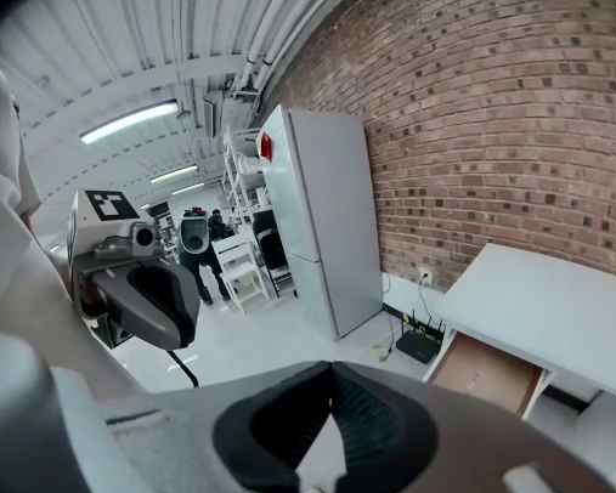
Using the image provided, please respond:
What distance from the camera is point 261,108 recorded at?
2.800 m

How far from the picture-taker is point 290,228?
4.045 ft

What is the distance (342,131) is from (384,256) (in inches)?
37.45

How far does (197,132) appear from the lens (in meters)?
3.613

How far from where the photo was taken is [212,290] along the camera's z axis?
9.989 ft

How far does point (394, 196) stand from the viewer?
113.5cm

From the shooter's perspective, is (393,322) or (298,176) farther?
(393,322)

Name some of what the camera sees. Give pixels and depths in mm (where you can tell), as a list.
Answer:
- tall grey cabinet (325, 217): 1069 mm
- desk (574, 315)

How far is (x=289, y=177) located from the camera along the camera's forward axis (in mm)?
998

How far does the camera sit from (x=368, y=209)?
1228 millimetres

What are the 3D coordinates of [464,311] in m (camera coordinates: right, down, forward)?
(0.385, 0.152, 0.339)

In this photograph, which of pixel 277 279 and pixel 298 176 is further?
pixel 277 279

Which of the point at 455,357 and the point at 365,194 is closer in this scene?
the point at 455,357

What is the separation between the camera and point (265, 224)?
2.211 meters

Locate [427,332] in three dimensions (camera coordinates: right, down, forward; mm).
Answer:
(839, 596, 1047)

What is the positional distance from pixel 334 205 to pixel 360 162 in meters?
0.360

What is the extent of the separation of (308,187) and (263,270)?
5.690 ft

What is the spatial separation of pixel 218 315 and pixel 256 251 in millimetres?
972
